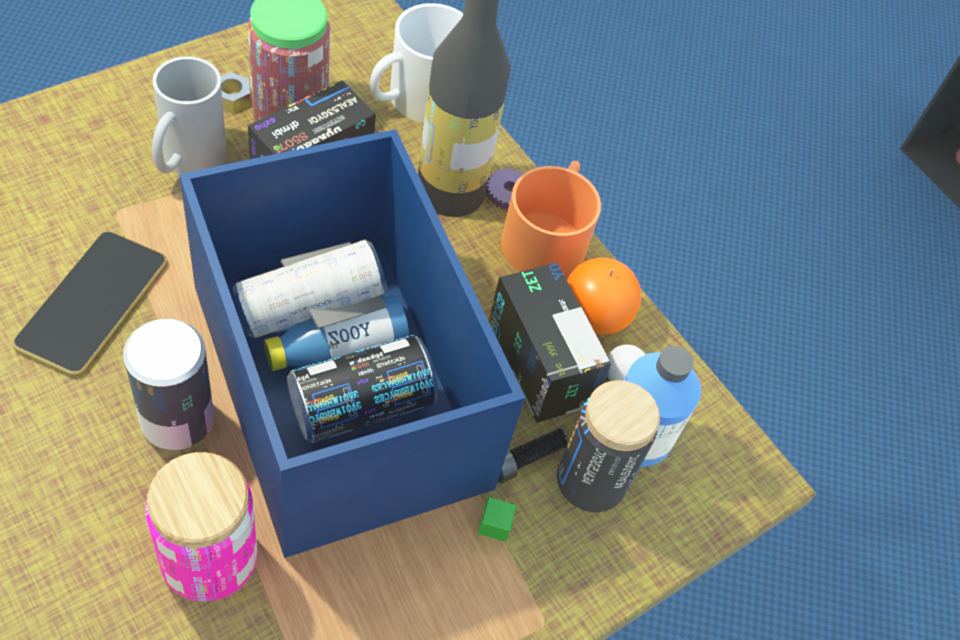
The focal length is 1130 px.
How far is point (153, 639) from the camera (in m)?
0.922
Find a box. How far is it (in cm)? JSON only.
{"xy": [547, 341], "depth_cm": 104.2}
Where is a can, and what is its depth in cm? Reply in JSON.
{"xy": [362, 388], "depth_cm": 97.6}
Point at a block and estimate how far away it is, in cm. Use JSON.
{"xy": [497, 519], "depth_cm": 99.1}
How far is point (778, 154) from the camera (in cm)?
251.4
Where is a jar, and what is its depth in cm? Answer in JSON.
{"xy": [608, 446], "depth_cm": 93.5}
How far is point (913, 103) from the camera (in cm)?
266.7
